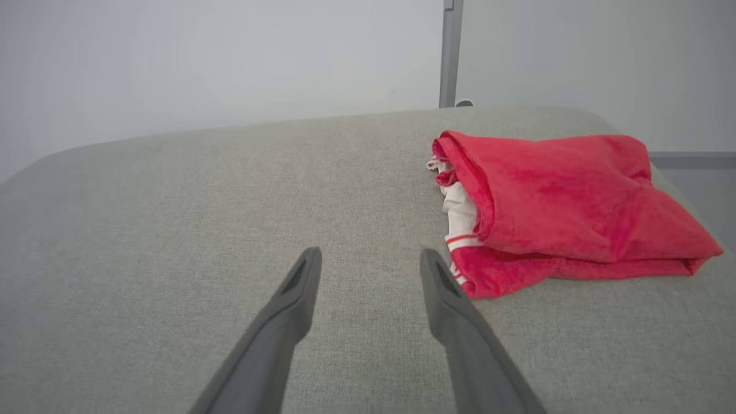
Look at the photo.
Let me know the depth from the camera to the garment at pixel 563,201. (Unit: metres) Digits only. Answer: 0.23
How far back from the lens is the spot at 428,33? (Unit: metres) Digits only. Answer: 0.57
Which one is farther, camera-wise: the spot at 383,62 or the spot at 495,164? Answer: spot at 383,62
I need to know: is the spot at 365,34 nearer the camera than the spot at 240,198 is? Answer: No
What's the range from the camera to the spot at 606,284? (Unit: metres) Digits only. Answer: 0.22
